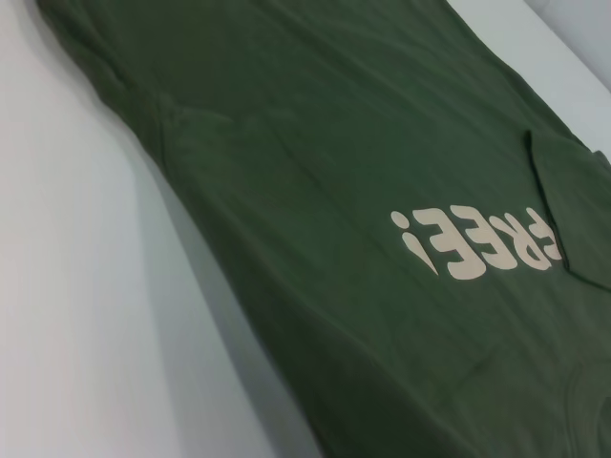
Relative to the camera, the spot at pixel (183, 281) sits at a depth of 24.3 centimetres.
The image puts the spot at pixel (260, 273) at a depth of 25.8 centimetres.
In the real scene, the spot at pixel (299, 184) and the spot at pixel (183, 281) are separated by 10.4 centimetres, point to point.
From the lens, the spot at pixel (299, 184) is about 32.2 centimetres away.
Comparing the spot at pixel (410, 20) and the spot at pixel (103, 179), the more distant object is the spot at pixel (410, 20).
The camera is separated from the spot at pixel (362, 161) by 37.3 centimetres.
